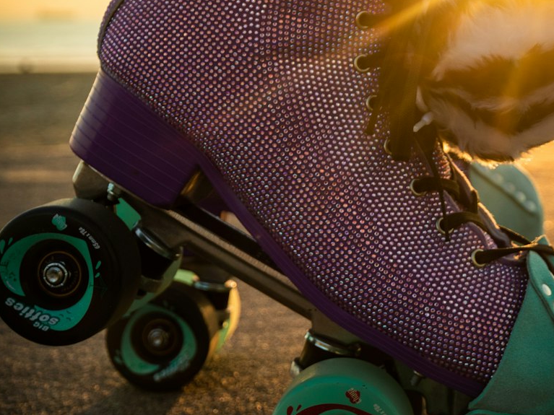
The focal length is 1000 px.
**Question:** How far does the camera sit from the fur pom pom at 513,55? [centimeters] Number only.
**Answer:** 40.3

**Question:** Depth of the purple sole at 168,172 from the viewer? [centimeters] Number only.
**Answer:** 45.1

